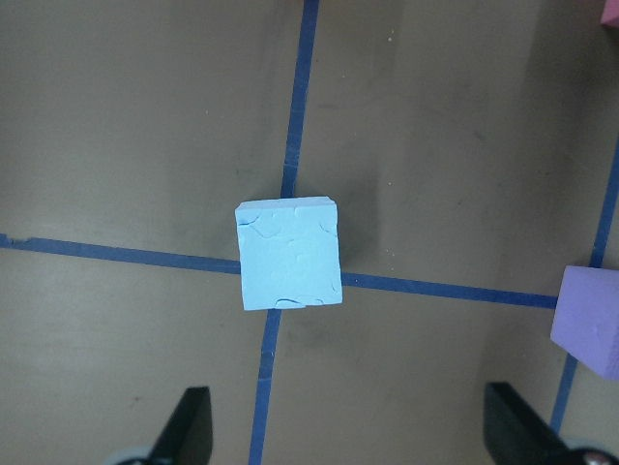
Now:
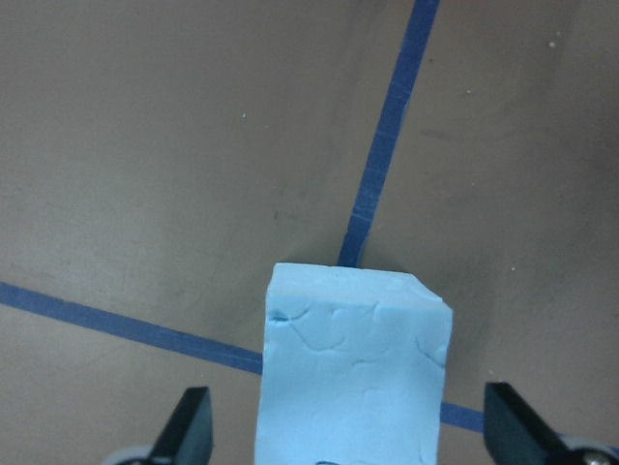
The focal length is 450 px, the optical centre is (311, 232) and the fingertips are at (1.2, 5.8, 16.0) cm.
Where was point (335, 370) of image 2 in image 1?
[278, 247]
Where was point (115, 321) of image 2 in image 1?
[147, 255]
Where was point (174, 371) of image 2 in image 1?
[189, 281]
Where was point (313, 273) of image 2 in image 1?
[264, 202]
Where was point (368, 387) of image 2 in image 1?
[298, 253]
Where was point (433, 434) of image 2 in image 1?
[337, 273]
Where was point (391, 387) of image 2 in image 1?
[310, 251]
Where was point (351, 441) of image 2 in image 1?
[293, 284]
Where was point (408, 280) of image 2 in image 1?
[323, 199]
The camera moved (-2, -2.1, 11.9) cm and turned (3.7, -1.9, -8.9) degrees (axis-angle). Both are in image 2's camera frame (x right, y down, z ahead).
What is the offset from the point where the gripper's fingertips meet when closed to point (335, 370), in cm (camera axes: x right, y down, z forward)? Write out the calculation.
In image 1: (278, 247)
Lens distortion: small
Without the rotation = (278, 247) rotated by (-3.7, 1.9, 8.9) degrees = (289, 272)
Disparity in y = 272 - 370 = -98 px
Pixels from centre = 272 - 232 = 40 px
Depth = (focal length * move down - pixels from centre * move ahead) / disparity = (450 * (-2.1) - 40 * 11.9) / (-98) = (-945 - 476) / (-98) = -1421 / (-98) = 14.5 cm
Right of the camera = (x - centre x) * depth / focal length = (335 - 311) * 14.5 / 450 = 0.8 cm
Down from the camera = (y - centre y) * depth / focal length = (370 - 232) * 14.5 / 450 = 4.4 cm
From the fingertips = (right, down, depth) - fingertips = (0.8, 4.4, 14.5) - (1.2, 5.8, 16.0) = (-0.4, -1.4, -1.5) cm
If I closed now, would that point be between the fingertips? maybe
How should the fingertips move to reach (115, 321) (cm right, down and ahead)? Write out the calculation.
In image 1: (147, 255)
Lens distortion: small
Without the rotation = (147, 255) rotated by (-3.7, 1.9, 8.9) degrees = (159, 259)
Disparity in y = 259 - 321 = -62 px
Pixels from centre = 259 - 232 = 27 px
Depth = (focal length * move down - pixels from centre * move ahead) / disparity = (450 * (-2.1) - 27 * 11.9) / (-62) = (-945 - 321.3) / (-62) = -1266.3 / (-62) = 20.4 cm
Right of the camera = (x - centre x) * depth / focal length = (115 - 311) * 20.4 / 450 = -8.9 cm
Down from the camera = (y - centre y) * depth / focal length = (321 - 232) * 20.4 / 450 = 4.0 cm
From the fingertips = (right, down, depth) - fingertips = (-8.9, 4.0, 20.4) - (1.2, 5.8, 16.0) = (-10.1, -1.8, 4.4) cm
If I closed now, would that point be between the fingertips? no
